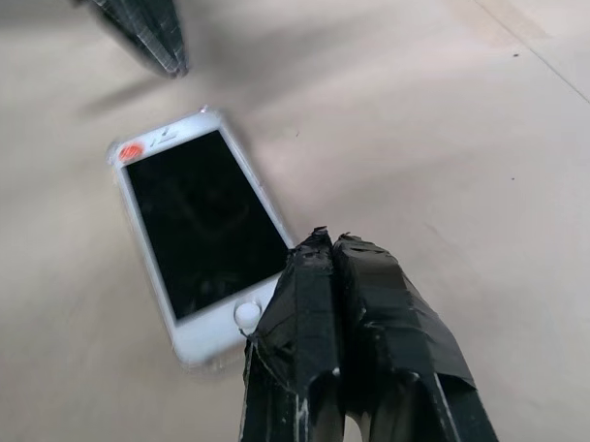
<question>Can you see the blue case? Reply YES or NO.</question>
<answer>NO</answer>
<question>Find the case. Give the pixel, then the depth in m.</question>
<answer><117, 168>, 0.181 meters</answer>
